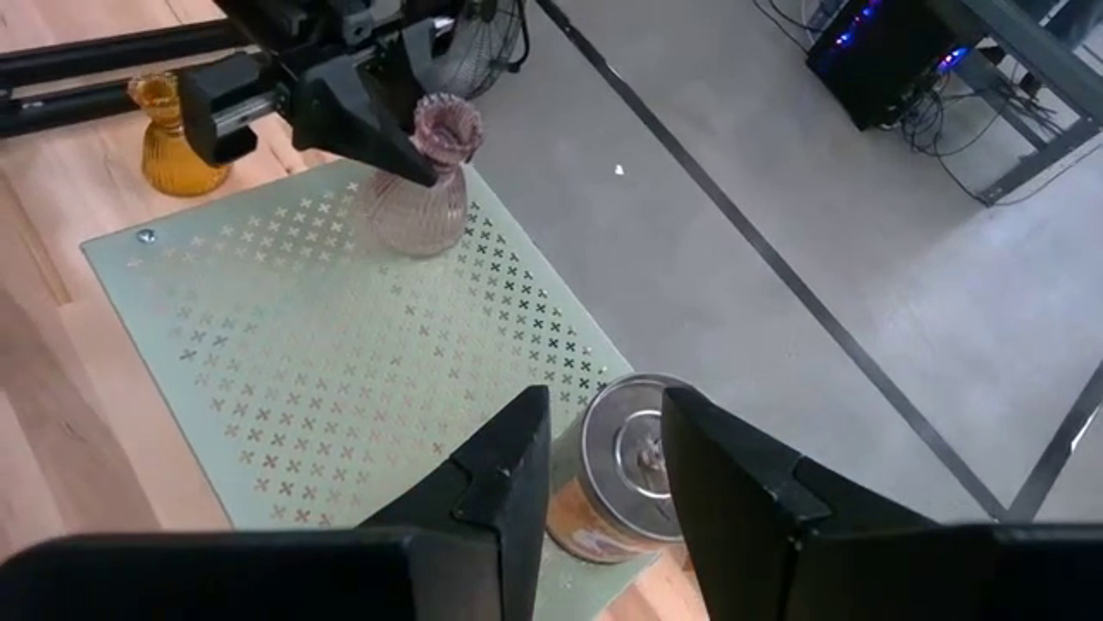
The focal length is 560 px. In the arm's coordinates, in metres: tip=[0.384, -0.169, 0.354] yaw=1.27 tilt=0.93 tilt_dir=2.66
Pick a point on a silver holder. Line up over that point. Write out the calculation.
Silver holder: at (624, 470)
Going straight down, the gripper lands at: (487, 557)
Offset right in the image ~ 0.047 m
Offset up in the image ~ 0.025 m
Image right, in the arm's axes = (cos(yaw), sin(yaw)) = (cos(1.27), sin(1.27)) = (0.296, 0.955)
Image up, in the arm's axes = (-sin(yaw), cos(yaw)) = (-0.955, 0.296)
Move = offset right * image right + offset up * image up = 0.047 * (0.296, 0.955) + 0.025 * (-0.955, 0.296) = (-0.010, 0.052) m
Target = tip + move = (0.384, -0.169) + (-0.010, 0.052) = (0.374, -0.117) m
Distance to move = sqrt((-0.010)**2 + 0.052**2) = 0.053 m
Already lined up (within 0.02 m)? 0.053 >= 0.02, so no
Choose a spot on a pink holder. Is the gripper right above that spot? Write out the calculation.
Pink holder: at (419, 219)
Going straight down, the gripper lands at: (487, 557)
Offset right in the image ~ -0.058 m
Offset up in the image ~ 0.177 m
Image right, in the arm's axes = (cos(yaw), sin(yaw)) = (cos(1.27), sin(1.27)) = (0.296, 0.955)
Image up, in the arm's axes = (-sin(yaw), cos(yaw)) = (-0.955, 0.296)
Move = offset right * image right + offset up * image up = -0.058 * (0.296, 0.955) + 0.177 * (-0.955, 0.296) = (-0.186, -0.003) m
Target = tip + move = (0.384, -0.169) + (-0.186, -0.003) = (0.198, -0.172) m
Distance to move = sqrt((-0.186)**2 + (-0.003)**2) = 0.186 m
Lined up (within 0.02 m)? 0.186 >= 0.02, so no
